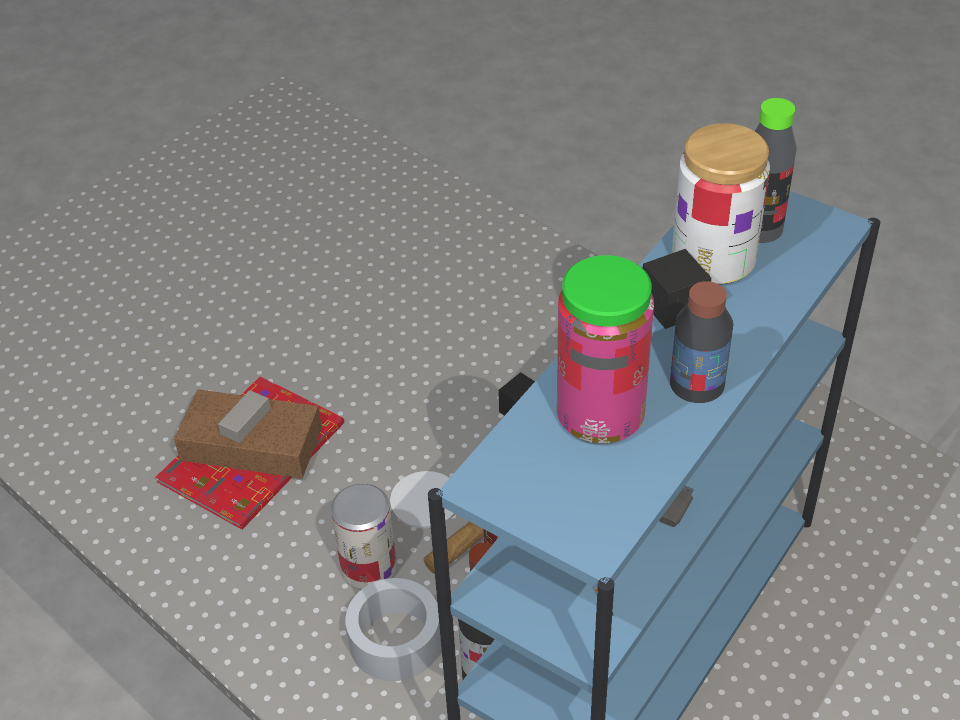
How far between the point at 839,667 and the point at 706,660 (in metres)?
0.148

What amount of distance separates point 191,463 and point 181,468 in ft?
0.046

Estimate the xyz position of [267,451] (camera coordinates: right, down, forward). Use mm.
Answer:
(-261, 112, 1719)

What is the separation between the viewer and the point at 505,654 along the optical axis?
1378 mm

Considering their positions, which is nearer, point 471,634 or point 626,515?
point 626,515

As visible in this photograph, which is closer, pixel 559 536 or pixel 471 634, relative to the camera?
pixel 559 536

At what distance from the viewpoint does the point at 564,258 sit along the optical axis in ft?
6.659

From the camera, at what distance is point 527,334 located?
1.923 metres

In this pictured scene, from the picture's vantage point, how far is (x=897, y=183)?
10.923 ft

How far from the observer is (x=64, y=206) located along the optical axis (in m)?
2.146

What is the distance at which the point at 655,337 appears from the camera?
4.084 feet

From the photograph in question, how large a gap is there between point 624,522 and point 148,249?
117.7cm

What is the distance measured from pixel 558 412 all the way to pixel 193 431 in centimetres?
71.8

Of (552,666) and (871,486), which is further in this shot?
(871,486)

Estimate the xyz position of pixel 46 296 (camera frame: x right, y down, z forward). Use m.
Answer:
(-0.621, -0.091, 2.006)

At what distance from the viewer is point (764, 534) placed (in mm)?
1660

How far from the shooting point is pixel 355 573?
1612 millimetres
